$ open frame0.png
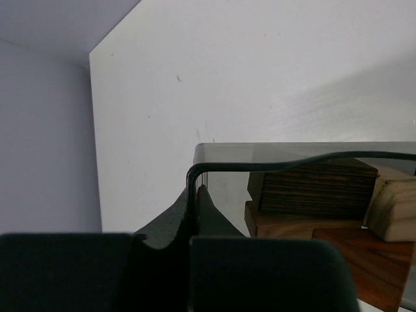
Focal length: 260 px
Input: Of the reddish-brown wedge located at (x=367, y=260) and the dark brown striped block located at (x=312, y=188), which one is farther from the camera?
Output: dark brown striped block
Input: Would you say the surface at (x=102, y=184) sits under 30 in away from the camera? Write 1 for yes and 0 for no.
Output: 1
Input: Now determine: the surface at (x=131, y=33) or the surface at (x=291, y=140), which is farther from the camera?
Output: surface at (x=131, y=33)
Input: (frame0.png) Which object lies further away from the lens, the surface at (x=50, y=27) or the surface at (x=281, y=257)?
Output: surface at (x=50, y=27)
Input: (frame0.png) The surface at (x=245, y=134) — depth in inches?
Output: 11.0
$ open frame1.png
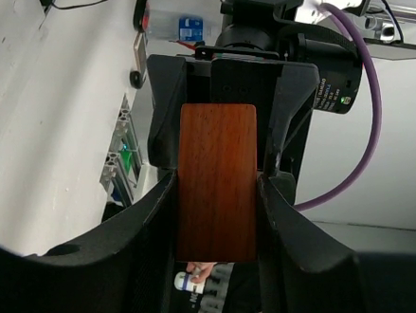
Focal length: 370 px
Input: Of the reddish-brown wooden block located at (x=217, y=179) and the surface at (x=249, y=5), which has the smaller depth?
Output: reddish-brown wooden block located at (x=217, y=179)
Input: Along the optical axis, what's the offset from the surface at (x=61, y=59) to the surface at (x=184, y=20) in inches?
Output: 18.4
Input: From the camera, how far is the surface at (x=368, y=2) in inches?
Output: 19.0
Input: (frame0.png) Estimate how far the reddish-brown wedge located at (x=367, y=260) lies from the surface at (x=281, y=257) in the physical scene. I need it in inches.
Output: 4.5
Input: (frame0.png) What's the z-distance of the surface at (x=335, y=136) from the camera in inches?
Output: 8.6
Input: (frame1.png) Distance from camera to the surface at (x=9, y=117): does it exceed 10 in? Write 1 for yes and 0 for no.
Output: 1
